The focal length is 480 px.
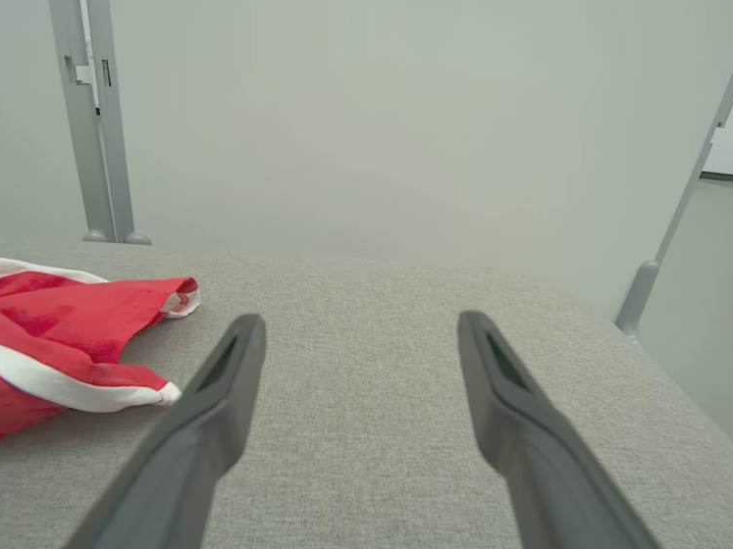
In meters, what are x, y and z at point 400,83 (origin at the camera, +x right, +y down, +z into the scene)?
(0.052, -0.288, 0.744)

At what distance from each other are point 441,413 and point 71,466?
204mm

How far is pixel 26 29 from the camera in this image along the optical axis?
0.638m

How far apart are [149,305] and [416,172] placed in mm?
594

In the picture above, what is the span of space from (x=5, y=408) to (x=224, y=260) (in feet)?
0.838

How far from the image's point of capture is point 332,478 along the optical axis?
24.3cm

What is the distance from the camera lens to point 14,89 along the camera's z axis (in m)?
0.669

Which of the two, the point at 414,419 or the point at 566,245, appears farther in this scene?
the point at 566,245

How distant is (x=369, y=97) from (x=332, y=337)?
1.661 feet

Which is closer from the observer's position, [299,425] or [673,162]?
[299,425]

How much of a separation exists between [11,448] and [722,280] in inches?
100.88

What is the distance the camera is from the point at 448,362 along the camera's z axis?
0.346 m

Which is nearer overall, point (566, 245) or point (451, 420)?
point (451, 420)

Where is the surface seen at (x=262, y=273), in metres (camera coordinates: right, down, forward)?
(-0.094, -0.001, 0.435)

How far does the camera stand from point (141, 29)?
65.8cm

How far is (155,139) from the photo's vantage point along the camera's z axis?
72.7 cm

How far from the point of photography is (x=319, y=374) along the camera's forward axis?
31.3 cm

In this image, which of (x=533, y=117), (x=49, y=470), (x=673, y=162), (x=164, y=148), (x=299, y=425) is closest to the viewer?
(x=49, y=470)

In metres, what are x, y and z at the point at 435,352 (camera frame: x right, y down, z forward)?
(0.050, 0.057, 0.355)

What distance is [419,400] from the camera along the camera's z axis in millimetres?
305

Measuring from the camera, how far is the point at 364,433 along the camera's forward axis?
0.273m

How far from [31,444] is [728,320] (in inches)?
87.44

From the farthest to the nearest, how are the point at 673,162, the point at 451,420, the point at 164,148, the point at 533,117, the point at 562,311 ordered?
the point at 673,162, the point at 533,117, the point at 164,148, the point at 562,311, the point at 451,420
